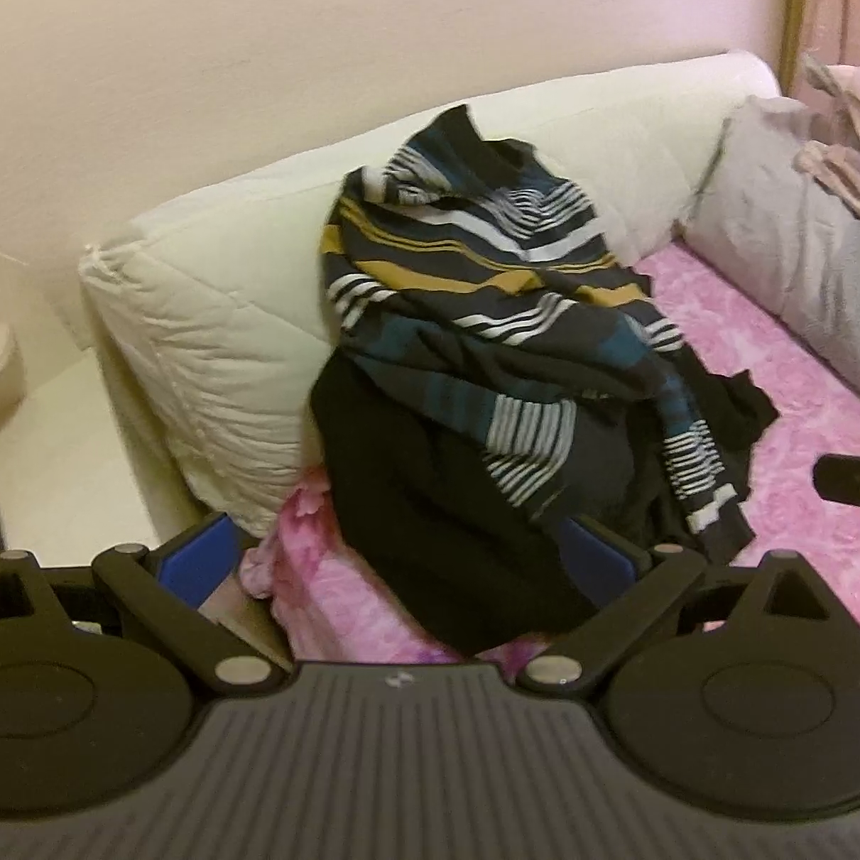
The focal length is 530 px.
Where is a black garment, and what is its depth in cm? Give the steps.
Location: (418, 502)
Edges: (315, 386), (534, 631)
Size in the image = sqrt((534 - 315)^2 + (631 - 386)^2) = 329 px
True size ≈ 29.2 cm
Depth = focal length * true size / size in the image = 530 * 29.2 / 329 = 47.0 cm
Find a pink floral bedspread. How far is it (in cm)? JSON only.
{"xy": [336, 611], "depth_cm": 47.1}
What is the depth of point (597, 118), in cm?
60.6
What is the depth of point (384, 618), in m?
0.46
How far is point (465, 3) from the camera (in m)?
0.55
